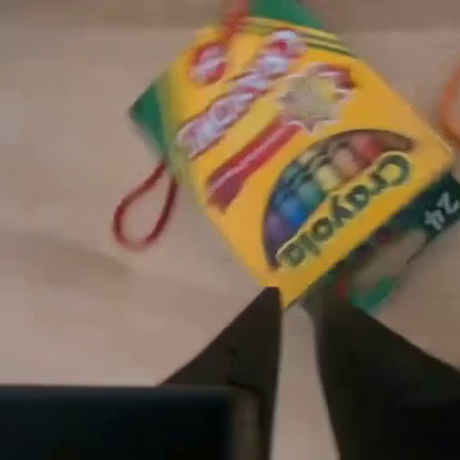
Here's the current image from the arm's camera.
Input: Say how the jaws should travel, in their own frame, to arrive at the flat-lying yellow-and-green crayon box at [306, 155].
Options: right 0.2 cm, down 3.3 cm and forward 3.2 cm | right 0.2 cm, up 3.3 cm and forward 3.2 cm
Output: right 0.2 cm, up 3.3 cm and forward 3.2 cm
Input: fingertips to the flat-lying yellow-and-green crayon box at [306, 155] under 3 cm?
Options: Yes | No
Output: No
